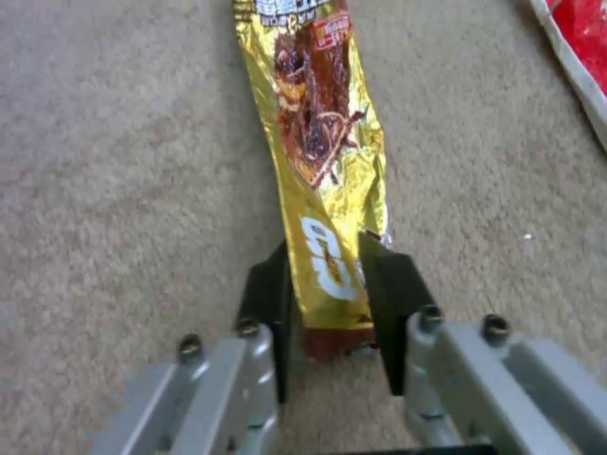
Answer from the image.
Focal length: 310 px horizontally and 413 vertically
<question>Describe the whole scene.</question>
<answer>A gripper with black fingertips and grey jaws reaches down over a plain, grey-brown surface. A shiny gold wrapper with brown pictures and white lettering lies between its fingers. Part of a red and white item shows at the top right corner.</answer>
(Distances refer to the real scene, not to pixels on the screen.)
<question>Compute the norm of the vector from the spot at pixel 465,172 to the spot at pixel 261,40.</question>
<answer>0.132m</answer>
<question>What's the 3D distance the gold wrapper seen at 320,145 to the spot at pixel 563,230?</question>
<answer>0.143m</answer>
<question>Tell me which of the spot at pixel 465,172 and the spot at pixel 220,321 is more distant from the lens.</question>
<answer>the spot at pixel 465,172</answer>
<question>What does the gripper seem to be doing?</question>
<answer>It seems to be picking up a wrapper from the ground.</answer>
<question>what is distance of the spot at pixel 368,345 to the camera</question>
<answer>0.128m</answer>
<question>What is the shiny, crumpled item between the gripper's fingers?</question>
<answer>A gold foil wrapper</answer>
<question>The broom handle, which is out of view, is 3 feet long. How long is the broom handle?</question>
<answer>3 feet</answer>
